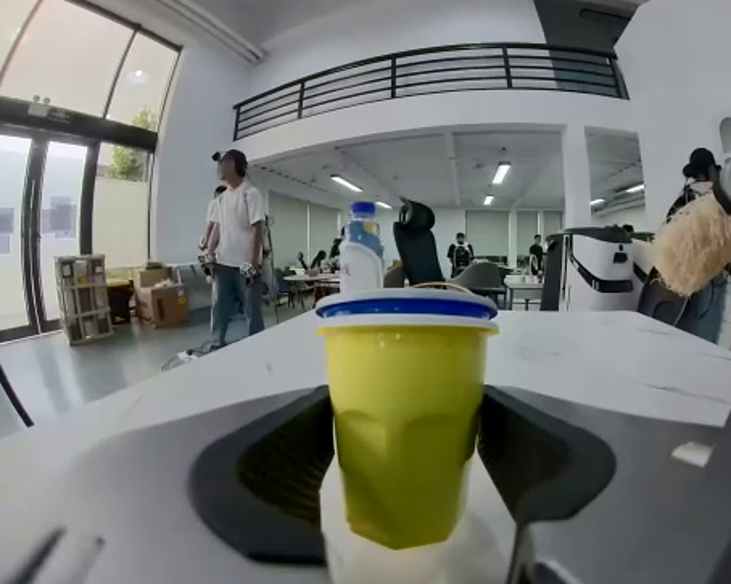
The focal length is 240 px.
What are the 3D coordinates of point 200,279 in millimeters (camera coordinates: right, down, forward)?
(-2378, -150, 3236)

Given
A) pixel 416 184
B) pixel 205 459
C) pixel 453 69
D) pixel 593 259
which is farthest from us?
pixel 416 184

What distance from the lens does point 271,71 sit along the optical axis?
10.871 ft

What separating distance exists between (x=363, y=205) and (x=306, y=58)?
4.687 m

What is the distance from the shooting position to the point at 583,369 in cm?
19.3

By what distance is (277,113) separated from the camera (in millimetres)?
3347

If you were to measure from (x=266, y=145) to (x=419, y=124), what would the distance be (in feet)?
7.906

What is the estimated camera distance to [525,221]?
413.1 cm

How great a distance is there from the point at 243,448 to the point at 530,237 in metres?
5.424

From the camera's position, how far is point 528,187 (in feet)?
12.679

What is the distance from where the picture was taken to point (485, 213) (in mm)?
4516

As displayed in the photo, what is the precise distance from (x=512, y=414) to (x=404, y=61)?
3990 mm

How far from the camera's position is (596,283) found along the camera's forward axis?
4.215 ft

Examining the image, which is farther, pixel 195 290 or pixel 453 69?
pixel 195 290

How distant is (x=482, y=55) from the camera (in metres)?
2.045

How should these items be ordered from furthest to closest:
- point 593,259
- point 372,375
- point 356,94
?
point 356,94 > point 593,259 > point 372,375

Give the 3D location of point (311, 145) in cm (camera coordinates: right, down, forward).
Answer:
(-80.3, -202.1, 305.2)

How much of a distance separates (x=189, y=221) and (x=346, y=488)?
4.323 meters

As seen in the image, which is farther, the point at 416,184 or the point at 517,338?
the point at 416,184

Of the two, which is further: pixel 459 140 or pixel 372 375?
pixel 459 140

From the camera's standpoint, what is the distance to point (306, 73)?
3053 millimetres

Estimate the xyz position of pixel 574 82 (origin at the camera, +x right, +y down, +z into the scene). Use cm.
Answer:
(248.4, -258.3, 167.8)

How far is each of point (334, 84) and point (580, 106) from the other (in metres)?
3.344
